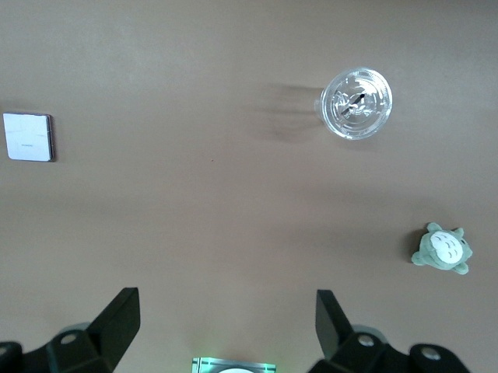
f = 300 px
* **width across the phone (cm):** 8.1
* **the phone distance from lens (cm):** 54.7
